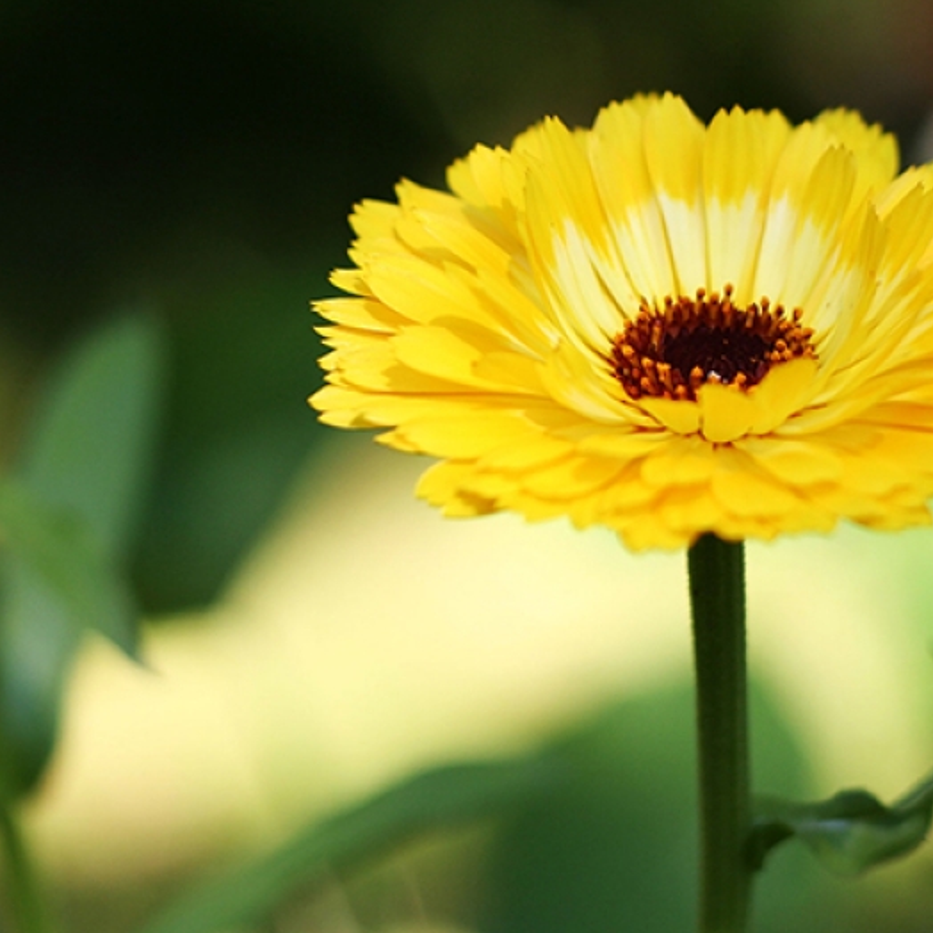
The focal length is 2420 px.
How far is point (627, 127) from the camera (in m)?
0.195
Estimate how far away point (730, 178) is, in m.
0.194
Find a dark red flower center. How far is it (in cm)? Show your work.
Position in the image: (704, 344)
Endpoints: (608, 360), (811, 330)
Size in the image = √((811 - 608)² + (360 - 330)²) = 205 px
True size ≈ 1.7 cm
Depth = focal length · true size / size in the image = 2420 · 1.7 / 205 = 20.1 cm
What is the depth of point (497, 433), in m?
0.169
